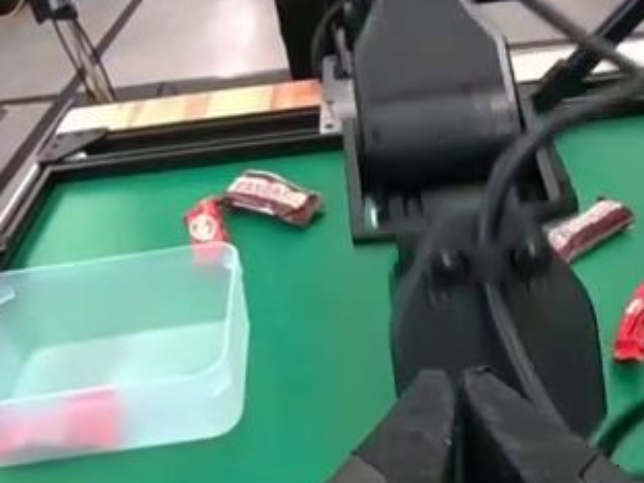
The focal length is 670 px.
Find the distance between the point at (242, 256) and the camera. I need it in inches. approx. 22.2 in
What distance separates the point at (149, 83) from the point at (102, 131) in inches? approx. 94.3 in
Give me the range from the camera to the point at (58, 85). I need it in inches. approx. 124.2 in
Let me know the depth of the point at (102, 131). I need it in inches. approx. 29.2 in
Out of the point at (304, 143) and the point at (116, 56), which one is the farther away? the point at (116, 56)
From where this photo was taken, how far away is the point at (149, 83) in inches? approx. 118.7 in
